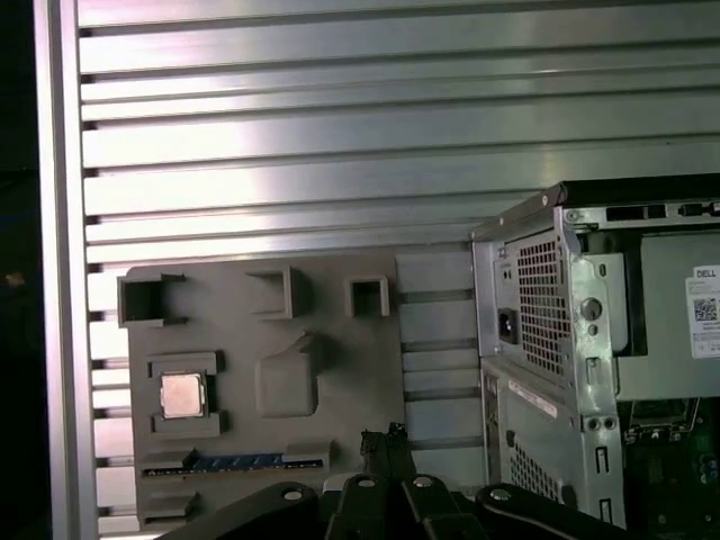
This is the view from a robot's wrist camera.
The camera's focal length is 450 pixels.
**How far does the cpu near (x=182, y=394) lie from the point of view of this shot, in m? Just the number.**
0.343

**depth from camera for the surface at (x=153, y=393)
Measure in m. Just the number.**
0.354

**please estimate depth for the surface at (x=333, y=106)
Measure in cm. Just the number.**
37.2

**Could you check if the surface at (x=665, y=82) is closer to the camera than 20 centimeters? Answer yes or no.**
no

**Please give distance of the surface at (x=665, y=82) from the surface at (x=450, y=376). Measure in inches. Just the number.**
12.1

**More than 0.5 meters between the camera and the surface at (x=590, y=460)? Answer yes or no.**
no

